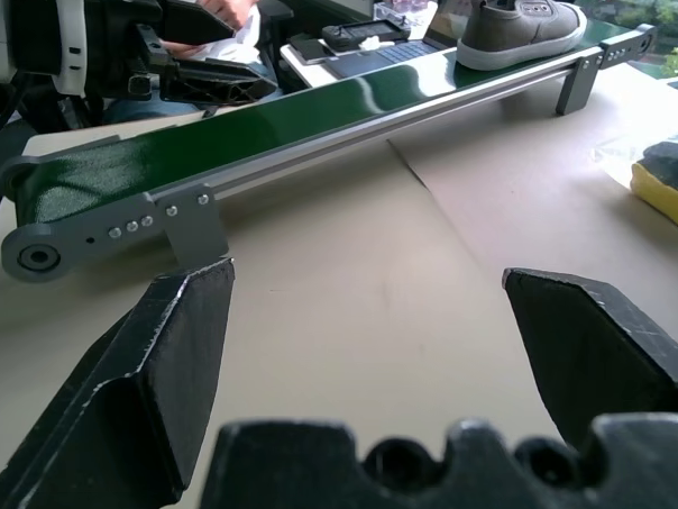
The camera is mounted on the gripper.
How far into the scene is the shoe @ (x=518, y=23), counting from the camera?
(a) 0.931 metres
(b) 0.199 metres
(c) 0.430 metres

c

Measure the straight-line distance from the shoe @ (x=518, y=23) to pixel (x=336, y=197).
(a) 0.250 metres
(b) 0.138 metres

a

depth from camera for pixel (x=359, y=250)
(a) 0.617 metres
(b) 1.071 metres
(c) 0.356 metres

c

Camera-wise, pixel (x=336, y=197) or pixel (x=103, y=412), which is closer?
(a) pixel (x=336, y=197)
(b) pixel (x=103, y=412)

b

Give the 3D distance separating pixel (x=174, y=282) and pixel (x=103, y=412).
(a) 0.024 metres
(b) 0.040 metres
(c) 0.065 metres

a

